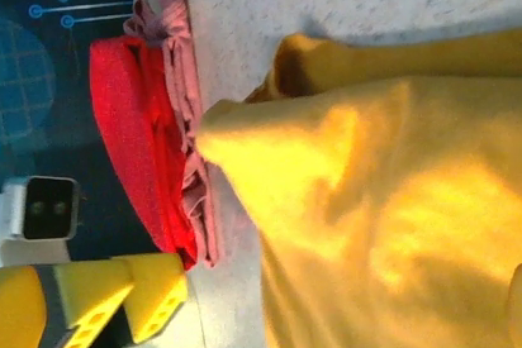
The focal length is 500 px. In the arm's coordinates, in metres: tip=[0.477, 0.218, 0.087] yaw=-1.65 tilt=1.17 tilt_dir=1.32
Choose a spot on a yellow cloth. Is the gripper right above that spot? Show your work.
Yellow cloth: pixel (398, 195)
Where the gripper would land: (484, 228)
Error right in the picture ≈ -0.023 m
Error up in the picture ≈ -0.002 m
Picture right, in the arm's axes = (cos(yaw), sin(yaw)) = (cos(-1.65), sin(-1.65)) = (-0.079, -0.997)
Picture up, in the arm's axes = (-sin(yaw), cos(yaw)) = (0.997, -0.079)
Move = error right · picture right + error up · picture up = -0.023 · (-0.079, -0.997) + (-0.002) · (0.997, -0.079) = (0.000, 0.023) m
New position = tip + move = (0.477, 0.218) + (0.000, 0.023) = (0.477, 0.241) m
Length of the move = √(0.000² + 0.023²) = 0.023 m
Lined up (within 0.02 m)? 0.023 ≥ 0.02, so no
